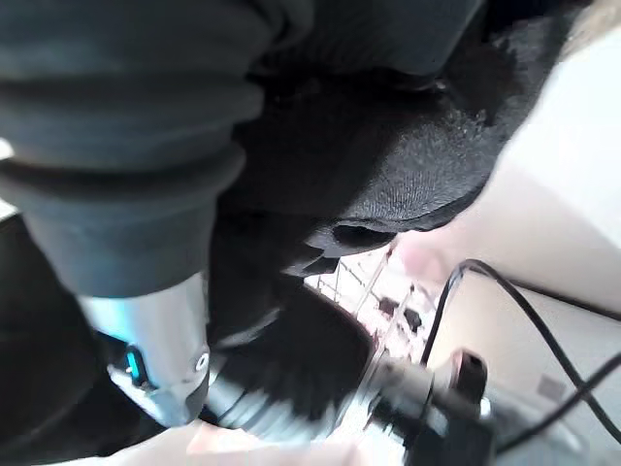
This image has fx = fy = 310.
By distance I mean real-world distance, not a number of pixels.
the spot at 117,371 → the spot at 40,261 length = 42mm
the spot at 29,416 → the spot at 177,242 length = 70mm
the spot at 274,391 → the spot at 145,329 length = 90mm
